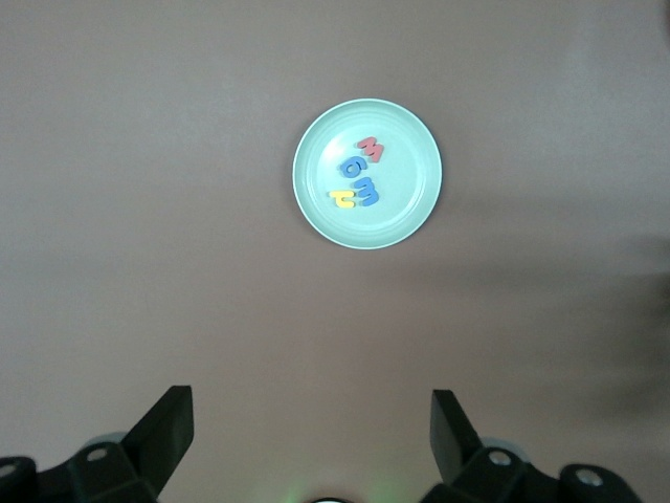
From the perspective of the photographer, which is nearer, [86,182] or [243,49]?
[243,49]

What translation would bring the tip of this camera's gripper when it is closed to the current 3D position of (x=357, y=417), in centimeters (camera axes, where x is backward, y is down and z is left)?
(-49.0, 19.9, -4.1)

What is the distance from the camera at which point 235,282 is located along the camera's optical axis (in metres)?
0.614

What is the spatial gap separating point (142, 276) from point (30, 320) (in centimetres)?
20.9

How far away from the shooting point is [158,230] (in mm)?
602

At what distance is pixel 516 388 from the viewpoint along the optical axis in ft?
2.071

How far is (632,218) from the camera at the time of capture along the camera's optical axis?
22.22 inches

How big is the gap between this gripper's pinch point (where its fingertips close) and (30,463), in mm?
92

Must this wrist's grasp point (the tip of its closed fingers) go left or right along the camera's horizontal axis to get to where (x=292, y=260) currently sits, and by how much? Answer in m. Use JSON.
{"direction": "left", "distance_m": 0.057}

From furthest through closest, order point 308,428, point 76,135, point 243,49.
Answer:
1. point 308,428
2. point 76,135
3. point 243,49

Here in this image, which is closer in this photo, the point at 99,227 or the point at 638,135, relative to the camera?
the point at 638,135

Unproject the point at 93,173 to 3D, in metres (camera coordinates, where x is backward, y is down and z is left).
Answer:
(-0.587, -0.120, 0.356)

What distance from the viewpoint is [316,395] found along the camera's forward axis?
650mm

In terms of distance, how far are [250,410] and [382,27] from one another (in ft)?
1.971

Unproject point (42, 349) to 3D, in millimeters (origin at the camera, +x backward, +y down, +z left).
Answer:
(-657, 153, 484)

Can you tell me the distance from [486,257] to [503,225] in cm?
5.0

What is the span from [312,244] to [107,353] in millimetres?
384

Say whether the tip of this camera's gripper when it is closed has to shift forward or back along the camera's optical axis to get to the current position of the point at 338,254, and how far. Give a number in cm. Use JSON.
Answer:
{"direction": "forward", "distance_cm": 43.2}

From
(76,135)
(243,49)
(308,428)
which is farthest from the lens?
(308,428)

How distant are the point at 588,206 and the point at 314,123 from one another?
39.7cm

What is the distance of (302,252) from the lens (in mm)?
598

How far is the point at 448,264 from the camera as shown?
592mm

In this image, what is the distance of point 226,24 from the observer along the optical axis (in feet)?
1.747

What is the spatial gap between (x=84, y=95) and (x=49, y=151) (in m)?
0.098

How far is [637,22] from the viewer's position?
50.9 cm

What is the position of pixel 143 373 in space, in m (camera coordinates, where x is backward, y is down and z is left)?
(-0.658, 0.192, 0.317)
